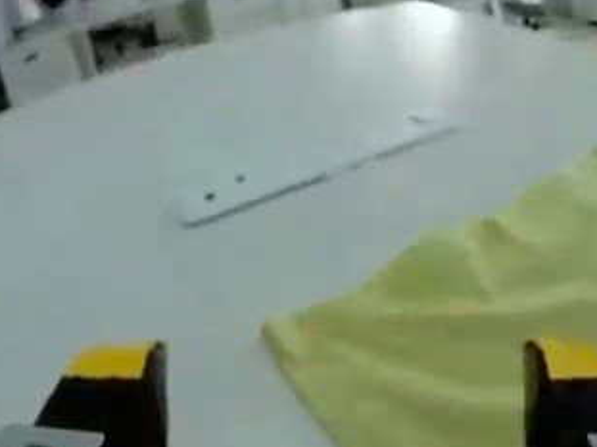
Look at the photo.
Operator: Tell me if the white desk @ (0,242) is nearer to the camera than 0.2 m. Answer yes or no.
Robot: no
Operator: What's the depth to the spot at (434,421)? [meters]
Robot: Maybe 0.168 m.
